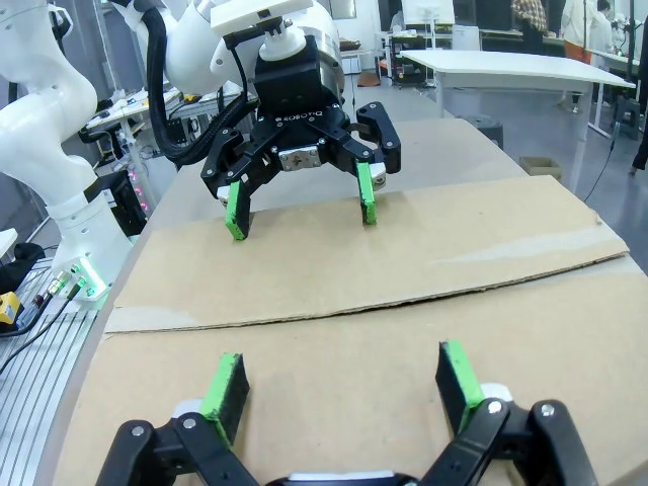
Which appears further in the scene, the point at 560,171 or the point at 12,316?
the point at 560,171

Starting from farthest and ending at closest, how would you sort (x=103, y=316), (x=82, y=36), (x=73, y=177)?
(x=82, y=36)
(x=73, y=177)
(x=103, y=316)

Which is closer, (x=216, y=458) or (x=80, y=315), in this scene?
(x=216, y=458)

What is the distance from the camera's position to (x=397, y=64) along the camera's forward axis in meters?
3.648

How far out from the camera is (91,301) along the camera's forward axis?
1.858 feet

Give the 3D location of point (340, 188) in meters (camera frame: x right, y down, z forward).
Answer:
(0.023, -0.089, 0.518)

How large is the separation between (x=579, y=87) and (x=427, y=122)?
121.5 centimetres

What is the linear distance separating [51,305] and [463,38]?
4853 millimetres

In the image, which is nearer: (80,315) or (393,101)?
(80,315)

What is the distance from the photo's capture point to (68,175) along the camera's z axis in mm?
472

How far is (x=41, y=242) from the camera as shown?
226.8 cm

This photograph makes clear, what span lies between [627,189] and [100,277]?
9.652 feet

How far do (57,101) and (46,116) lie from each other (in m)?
0.043

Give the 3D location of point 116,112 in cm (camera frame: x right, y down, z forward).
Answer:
(-114.3, -76.3, 169.6)

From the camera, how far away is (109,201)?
1.640 m

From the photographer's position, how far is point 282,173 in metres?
0.585

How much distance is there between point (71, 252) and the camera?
0.544 metres

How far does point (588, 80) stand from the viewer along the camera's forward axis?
121.3 centimetres

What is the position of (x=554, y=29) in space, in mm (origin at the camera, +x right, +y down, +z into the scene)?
(3674, -3547, 4269)

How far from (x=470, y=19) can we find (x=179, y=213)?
583.3 cm

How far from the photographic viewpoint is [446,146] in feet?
1.983

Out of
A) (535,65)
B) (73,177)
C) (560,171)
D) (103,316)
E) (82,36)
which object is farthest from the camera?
(82,36)

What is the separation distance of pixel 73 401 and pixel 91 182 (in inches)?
15.41
